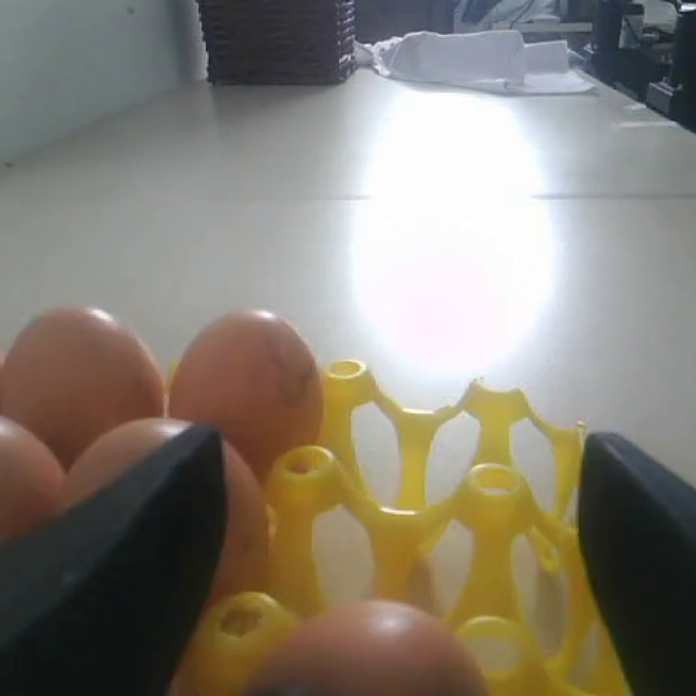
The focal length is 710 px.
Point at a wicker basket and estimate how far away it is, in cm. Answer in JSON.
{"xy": [277, 35], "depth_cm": 115.9}
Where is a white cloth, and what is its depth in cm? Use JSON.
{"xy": [458, 60], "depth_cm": 121.6}
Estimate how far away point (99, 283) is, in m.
0.457
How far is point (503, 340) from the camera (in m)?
0.375
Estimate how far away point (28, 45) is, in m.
0.758
